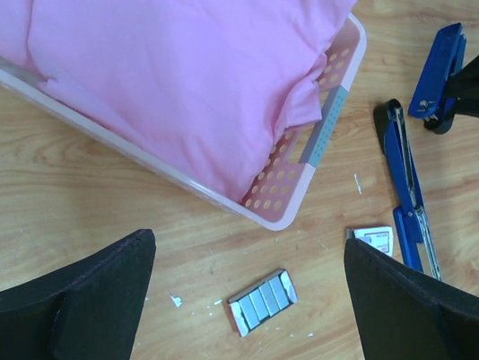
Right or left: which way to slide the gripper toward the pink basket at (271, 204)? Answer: right
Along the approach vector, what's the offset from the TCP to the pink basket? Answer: 10.9 centimetres
